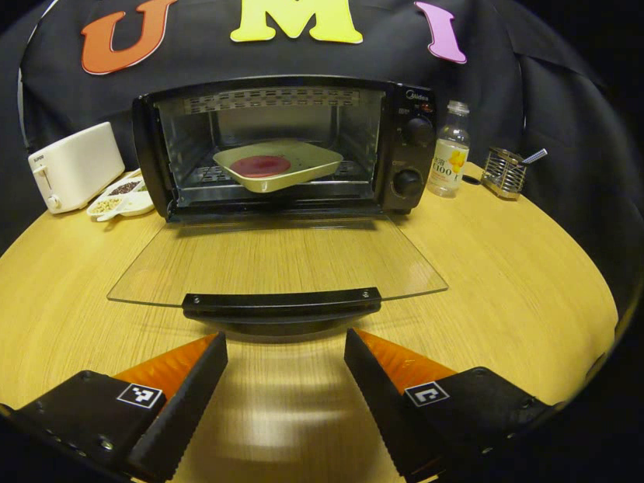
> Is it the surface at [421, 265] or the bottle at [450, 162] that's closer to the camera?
the surface at [421, 265]
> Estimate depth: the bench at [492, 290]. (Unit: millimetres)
~212 millimeters
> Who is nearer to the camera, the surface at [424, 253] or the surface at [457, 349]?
the surface at [457, 349]
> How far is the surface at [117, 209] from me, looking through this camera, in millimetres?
~281 millimeters
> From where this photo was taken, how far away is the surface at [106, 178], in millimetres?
~367 millimeters
